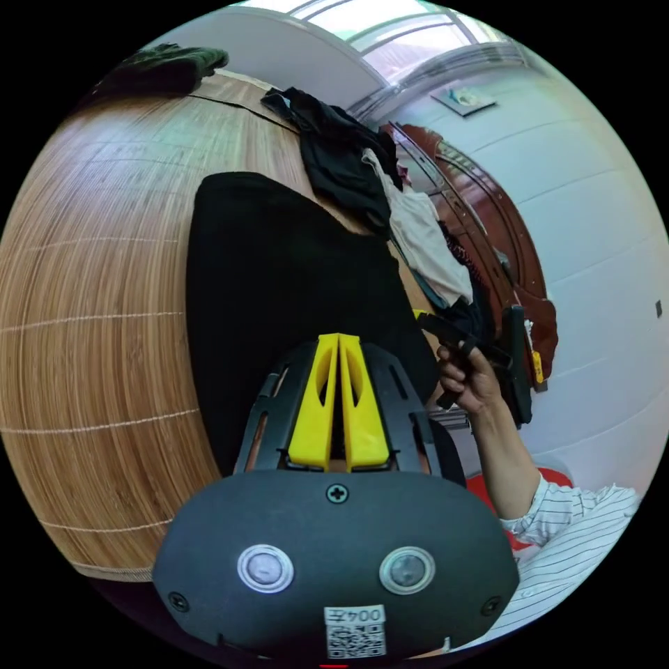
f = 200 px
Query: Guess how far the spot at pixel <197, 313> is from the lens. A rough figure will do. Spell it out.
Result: One hundred sixteen millimetres
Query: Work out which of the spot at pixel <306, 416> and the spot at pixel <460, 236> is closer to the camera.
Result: The spot at pixel <306, 416>
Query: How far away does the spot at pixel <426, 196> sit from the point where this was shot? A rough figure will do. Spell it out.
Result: Seven hundred seventy-three millimetres
